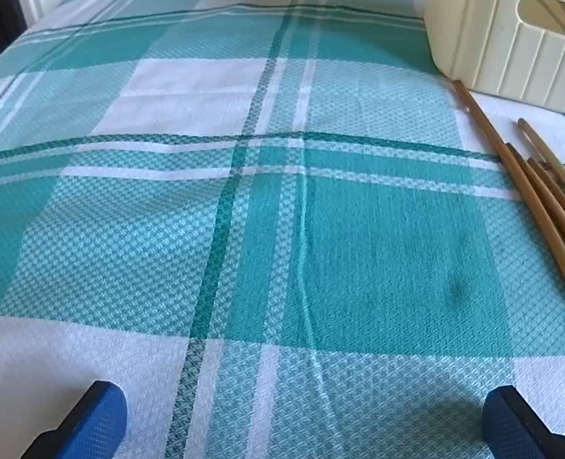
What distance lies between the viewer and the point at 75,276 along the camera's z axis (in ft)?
0.447

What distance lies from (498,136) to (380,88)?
0.066 metres

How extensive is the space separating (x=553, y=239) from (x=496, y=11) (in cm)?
12.1

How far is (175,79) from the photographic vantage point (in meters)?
0.221

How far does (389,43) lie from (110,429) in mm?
256

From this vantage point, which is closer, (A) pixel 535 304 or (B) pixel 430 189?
(A) pixel 535 304

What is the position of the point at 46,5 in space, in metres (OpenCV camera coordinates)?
(-0.391, -0.379, 0.553)

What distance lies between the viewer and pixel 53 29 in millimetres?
310

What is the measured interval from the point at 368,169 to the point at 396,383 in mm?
88

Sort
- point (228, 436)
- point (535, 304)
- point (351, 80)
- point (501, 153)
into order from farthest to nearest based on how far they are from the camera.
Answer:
point (351, 80) > point (501, 153) > point (535, 304) > point (228, 436)

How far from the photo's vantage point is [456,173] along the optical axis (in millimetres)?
166

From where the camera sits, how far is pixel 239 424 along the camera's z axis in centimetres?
10.4

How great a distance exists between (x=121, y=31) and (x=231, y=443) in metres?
0.296

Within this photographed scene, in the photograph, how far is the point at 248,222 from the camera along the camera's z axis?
15.0 cm

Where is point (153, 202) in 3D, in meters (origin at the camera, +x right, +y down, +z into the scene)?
(-0.050, -0.011, 0.158)

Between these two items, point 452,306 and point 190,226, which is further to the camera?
point 190,226

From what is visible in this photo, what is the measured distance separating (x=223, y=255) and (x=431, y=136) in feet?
0.364

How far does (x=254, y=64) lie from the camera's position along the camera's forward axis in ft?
0.748

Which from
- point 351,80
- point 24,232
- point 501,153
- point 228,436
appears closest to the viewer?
point 228,436

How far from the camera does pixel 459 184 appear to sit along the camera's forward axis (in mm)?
162

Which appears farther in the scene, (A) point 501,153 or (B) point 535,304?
(A) point 501,153

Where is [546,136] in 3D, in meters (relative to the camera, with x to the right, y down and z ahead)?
(0.136, -0.052, 0.187)

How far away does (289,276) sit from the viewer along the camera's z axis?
13.5 cm
